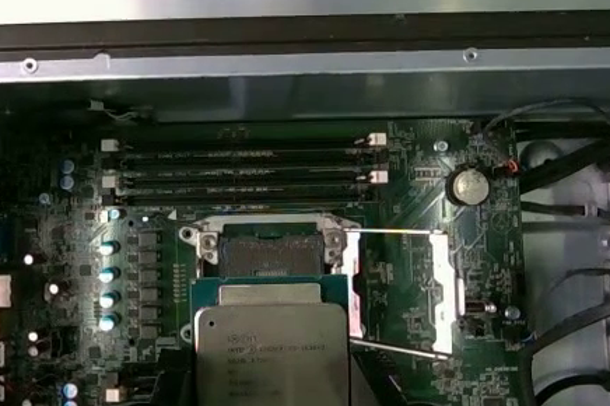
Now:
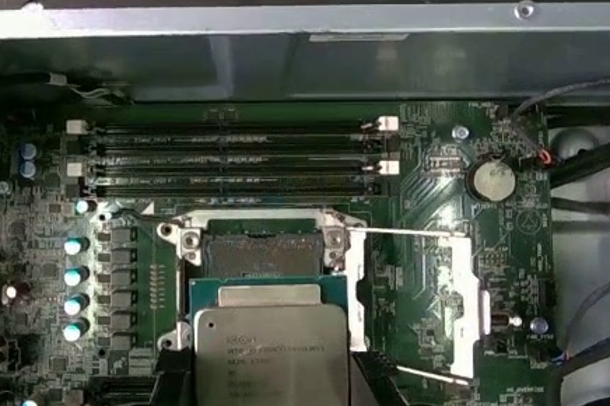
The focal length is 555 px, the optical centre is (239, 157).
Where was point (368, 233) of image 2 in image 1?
[362, 233]
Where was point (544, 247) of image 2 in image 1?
[516, 244]
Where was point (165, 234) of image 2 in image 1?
[186, 237]
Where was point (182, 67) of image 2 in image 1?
[203, 95]
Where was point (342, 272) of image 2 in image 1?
[340, 269]
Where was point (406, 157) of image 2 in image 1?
[394, 168]
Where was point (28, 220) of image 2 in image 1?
[66, 226]
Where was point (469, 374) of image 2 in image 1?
[448, 350]
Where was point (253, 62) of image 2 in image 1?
[263, 90]
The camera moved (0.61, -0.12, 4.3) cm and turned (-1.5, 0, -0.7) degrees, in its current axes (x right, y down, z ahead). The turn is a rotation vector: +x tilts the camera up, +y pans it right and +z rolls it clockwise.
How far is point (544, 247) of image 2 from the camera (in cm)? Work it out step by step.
Match in image 1: (516, 244)
Lens distortion: small
Corrected for the turn = (516, 244) rotated by (1.5, 0, 0.7) degrees = (514, 233)
Parallax in x = 514 - 544 = -30 px
Pixels from centre = 514 - 239 = 275 px
Depth = (focal length × move right - pixels from centre × move ahead) / parallax = (555 × 0.61 - 275 × 4.3) / (-30) = (338.55 - 1182.5) / (-30) = -843.95 / (-30) = 28.1 cm
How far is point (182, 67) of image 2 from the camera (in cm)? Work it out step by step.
Match in image 1: (203, 95)
Lens distortion: small
Corrected for the turn = (203, 95) rotated by (1.5, 0, 0.7) degrees = (204, 80)
Parallax in x = 204 - 182 = 22 px
Pixels from centre = 204 - 239 = -35 px
Depth = (focal length × move right - pixels from centre × move ahead) / parallax = (555 × 0.61 - (-35) × 4.3) / 22 = (338.55 - (-150.5)) / 22 = 489.05 / 22 = 22.2 cm
